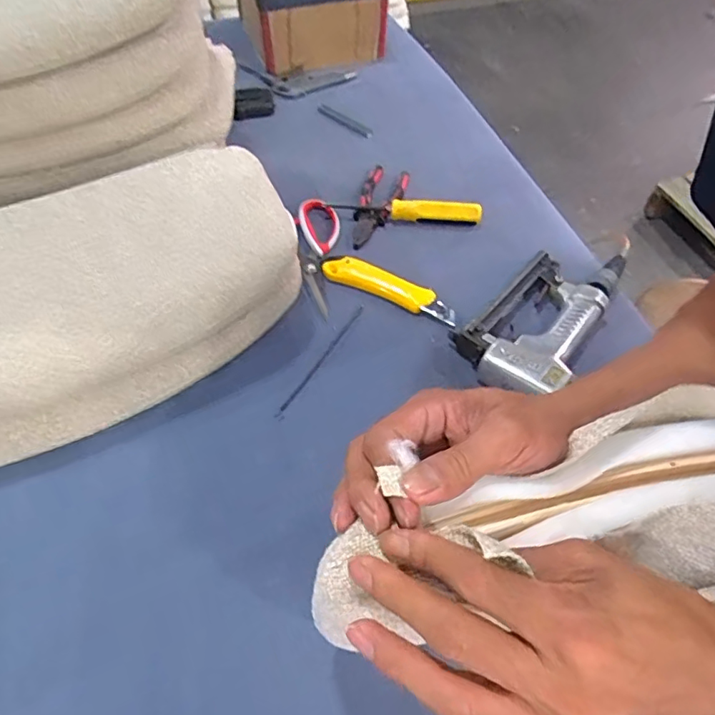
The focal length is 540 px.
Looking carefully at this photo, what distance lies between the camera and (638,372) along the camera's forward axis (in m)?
0.329

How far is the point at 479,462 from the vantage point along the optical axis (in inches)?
10.27

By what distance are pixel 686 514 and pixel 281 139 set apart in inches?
28.11

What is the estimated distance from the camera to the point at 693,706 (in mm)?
206

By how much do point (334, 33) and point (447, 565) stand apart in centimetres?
88.5

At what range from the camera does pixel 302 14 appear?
816mm

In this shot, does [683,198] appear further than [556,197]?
No

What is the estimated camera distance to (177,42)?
52.4cm

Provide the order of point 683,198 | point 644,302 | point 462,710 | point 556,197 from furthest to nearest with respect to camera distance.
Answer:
1. point 556,197
2. point 683,198
3. point 644,302
4. point 462,710

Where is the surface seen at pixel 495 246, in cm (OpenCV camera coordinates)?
(17.3, -13.9, 67.6)

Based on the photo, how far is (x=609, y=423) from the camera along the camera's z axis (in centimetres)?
27.6

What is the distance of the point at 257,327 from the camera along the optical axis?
0.541m

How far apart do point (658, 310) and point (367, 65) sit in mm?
682

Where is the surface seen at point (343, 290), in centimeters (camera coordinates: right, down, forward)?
(-1.6, -7.8, 63.2)

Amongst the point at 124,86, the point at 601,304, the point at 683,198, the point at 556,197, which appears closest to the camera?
the point at 124,86

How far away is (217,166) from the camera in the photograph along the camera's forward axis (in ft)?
1.812

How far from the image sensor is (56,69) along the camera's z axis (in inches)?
19.64

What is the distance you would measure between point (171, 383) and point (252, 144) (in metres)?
0.424

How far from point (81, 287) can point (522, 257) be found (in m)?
0.480

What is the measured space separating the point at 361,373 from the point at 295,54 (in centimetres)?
59.0

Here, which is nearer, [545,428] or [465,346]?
[545,428]

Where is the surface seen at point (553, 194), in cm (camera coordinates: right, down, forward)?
(73.2, -61.2, 202.6)

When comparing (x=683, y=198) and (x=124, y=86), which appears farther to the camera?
(x=683, y=198)
